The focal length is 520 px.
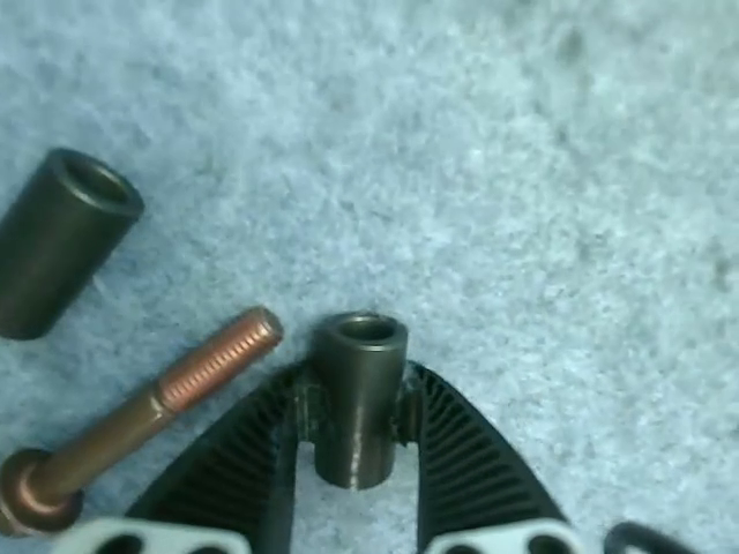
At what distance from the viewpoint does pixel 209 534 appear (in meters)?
0.074

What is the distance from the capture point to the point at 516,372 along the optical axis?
0.121m

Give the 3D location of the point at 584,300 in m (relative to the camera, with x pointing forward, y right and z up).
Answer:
(0.116, 0.045, -0.005)

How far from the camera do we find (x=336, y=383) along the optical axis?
0.333 feet

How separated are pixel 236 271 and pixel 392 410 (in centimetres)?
4.4

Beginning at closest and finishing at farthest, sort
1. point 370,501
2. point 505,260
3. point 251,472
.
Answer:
point 251,472
point 505,260
point 370,501

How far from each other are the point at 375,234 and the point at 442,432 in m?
0.042

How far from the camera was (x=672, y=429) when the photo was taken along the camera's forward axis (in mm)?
128

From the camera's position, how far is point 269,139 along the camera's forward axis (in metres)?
0.102

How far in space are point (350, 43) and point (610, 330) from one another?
83mm

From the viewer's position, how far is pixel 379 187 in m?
0.105

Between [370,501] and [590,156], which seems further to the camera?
[370,501]

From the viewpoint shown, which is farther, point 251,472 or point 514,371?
point 514,371

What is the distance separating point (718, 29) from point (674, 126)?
19 millimetres

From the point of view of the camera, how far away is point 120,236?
99 millimetres

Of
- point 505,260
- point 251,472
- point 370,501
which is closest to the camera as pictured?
point 251,472

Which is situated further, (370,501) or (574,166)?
(370,501)

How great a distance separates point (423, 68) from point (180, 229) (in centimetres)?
5.8

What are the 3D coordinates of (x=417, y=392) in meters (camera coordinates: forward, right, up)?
(0.109, 0.007, -0.024)

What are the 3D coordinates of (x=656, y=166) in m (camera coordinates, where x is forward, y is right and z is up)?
(0.106, 0.056, 0.023)

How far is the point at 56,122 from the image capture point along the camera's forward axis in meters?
0.099

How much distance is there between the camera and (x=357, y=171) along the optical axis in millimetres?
104

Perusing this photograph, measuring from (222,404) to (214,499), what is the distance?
1.61 inches
